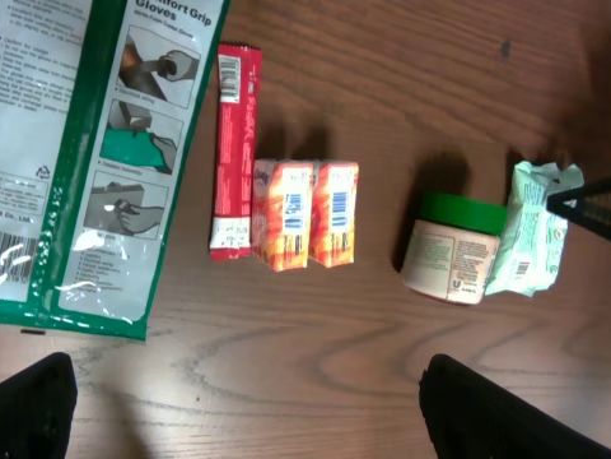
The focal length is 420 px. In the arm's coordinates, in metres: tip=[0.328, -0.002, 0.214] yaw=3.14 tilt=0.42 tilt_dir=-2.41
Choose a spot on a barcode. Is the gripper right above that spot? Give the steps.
Barcode: pixel (3, 254)
Going straight down, the gripper lands at: (149, 227)
Gap right in the picture ≈ -0.094 m
Gap up in the picture ≈ -0.013 m
Picture right, in the arm's axes = (cos(yaw), sin(yaw)) = (cos(3.14), sin(3.14)) = (-1.000, 0.002)
Picture up, in the arm's axes = (-sin(yaw), cos(yaw)) = (-0.002, -1.000)
Move = gap right × picture right + gap up × picture up = -0.094 × (-1.000, 0.002) + (-0.013) × (-0.002, -1.000) = (0.094, 0.013) m
Target = tip + move = (0.328, -0.002) + (0.094, 0.013) = (0.422, 0.011) m
Distance to move = √(0.094² + 0.013²) = 0.095 m
Lined up (within 0.02 m)? 0.095 ≥ 0.02, so no
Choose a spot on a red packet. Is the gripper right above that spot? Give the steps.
Red packet: pixel (239, 58)
Going straight down, the gripper lands at: (149, 227)
Gap right in the picture ≈ 0.067 m
Gap up in the picture ≈ 0.119 m
Picture right, in the arm's axes = (cos(yaw), sin(yaw)) = (cos(3.14), sin(3.14)) = (-1.000, 0.002)
Picture up, in the arm's axes = (-sin(yaw), cos(yaw)) = (-0.002, -1.000)
Move = gap right × picture right + gap up × picture up = 0.067 × (-1.000, 0.002) + 0.119 × (-0.002, -1.000) = (-0.067, -0.119) m
Target = tip + move = (0.328, -0.002) + (-0.067, -0.119) = (0.261, -0.121) m
Distance to move = √((-0.067)² + (-0.119)²) = 0.137 m
Lined up (within 0.02 m)? 0.137 ≥ 0.02, so no
